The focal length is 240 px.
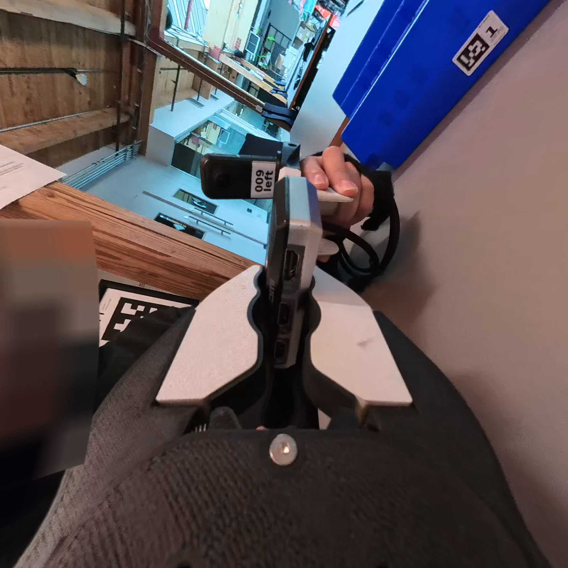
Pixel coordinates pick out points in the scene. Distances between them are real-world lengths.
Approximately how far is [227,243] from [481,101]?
4.216 meters

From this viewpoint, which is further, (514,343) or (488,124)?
(488,124)

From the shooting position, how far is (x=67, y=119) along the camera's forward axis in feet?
10.998

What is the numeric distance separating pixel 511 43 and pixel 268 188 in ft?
0.953

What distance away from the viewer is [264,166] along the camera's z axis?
26.3 centimetres

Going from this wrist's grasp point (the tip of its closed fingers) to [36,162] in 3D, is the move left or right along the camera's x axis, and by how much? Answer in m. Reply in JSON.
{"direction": "left", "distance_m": 0.833}

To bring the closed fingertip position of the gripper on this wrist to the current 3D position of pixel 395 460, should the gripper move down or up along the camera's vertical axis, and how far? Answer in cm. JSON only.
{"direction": "down", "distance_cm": 4.4}

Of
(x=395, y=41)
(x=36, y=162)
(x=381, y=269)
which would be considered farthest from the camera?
(x=36, y=162)

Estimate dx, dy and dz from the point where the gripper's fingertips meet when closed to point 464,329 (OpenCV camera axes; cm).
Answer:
(14.3, 4.4, 4.5)

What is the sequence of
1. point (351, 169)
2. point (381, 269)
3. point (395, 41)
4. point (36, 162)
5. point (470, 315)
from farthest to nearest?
point (36, 162), point (395, 41), point (381, 269), point (351, 169), point (470, 315)

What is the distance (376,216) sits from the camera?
0.262 m

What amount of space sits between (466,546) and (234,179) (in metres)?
0.284

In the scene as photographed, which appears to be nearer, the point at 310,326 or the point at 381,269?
the point at 310,326

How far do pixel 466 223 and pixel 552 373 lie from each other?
13.7cm

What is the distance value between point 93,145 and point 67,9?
1887 millimetres

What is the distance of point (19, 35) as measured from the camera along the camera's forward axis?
2.439 metres

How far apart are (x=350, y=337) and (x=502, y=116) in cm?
29.4

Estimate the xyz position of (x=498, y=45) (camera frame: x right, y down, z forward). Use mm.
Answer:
(222, -247, 247)

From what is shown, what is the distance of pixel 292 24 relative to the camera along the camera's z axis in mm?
4531

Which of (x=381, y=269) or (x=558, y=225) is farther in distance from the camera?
(x=381, y=269)

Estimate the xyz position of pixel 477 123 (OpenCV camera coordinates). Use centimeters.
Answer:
(20.3, -16.9, 25.1)

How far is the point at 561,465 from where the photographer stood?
123 mm

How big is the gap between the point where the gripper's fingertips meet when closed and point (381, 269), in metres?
0.186

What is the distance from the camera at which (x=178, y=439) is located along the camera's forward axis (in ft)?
0.169

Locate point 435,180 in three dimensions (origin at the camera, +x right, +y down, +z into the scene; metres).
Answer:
(0.175, -0.120, 0.276)

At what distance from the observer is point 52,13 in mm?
2393

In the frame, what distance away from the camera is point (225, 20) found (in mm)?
4783
